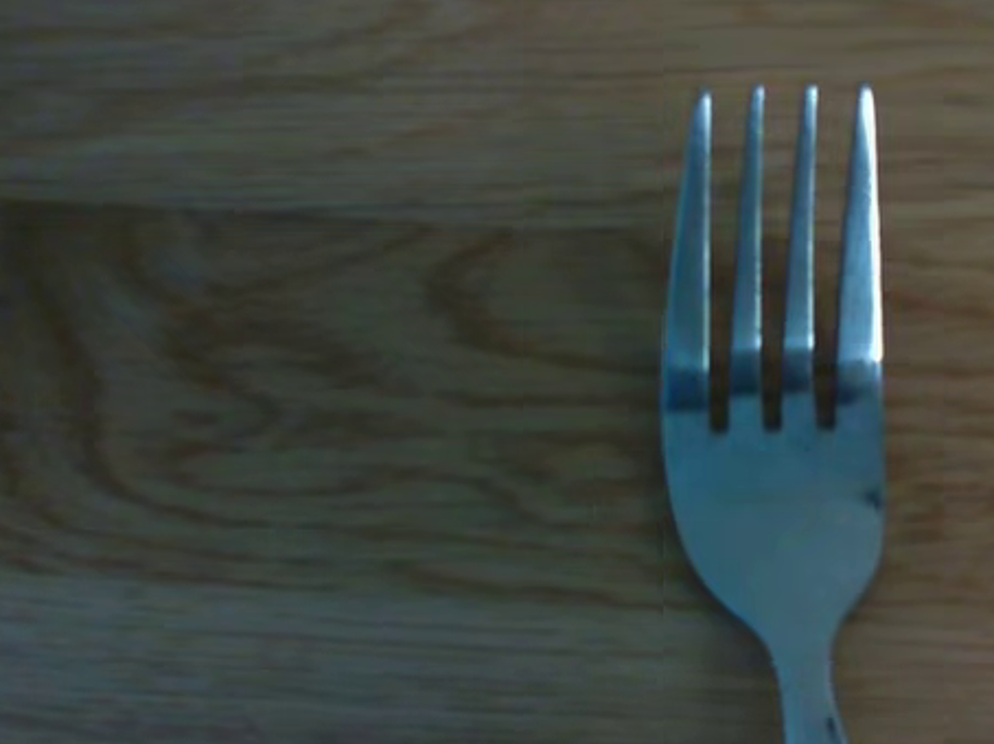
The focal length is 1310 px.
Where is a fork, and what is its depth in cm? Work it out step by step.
Location: (776, 486)
Endpoints: (687, 551), (882, 546)
Size in the image = √((882 - 687)² + (551 - 546)²) = 195 px
Actual size ≈ 2.3 cm
Distance from the camera = focal length · actual size / size in the image = 1310 · 2.3 / 195 = 15.5 cm
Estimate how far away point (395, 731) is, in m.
0.16
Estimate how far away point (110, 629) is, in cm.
16.4
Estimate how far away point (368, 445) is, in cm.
17.0
